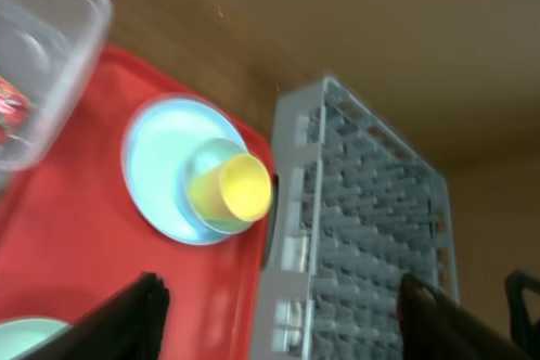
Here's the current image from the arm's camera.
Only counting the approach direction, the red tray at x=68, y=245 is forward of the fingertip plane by eight inches.
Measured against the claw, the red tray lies left.
